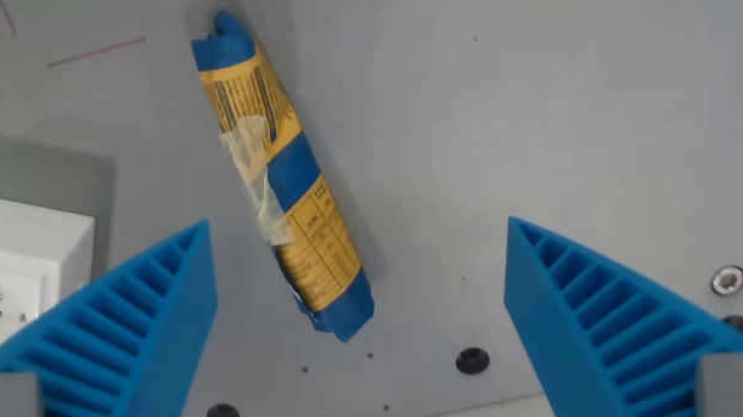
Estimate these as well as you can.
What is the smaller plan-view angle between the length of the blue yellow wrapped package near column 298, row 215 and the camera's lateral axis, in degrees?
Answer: 70
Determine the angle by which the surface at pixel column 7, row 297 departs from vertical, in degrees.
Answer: 69
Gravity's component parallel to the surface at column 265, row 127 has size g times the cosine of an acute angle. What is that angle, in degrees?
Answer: 41
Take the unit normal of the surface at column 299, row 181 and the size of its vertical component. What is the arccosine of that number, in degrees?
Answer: 50
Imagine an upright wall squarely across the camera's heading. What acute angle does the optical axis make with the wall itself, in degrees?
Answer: 24
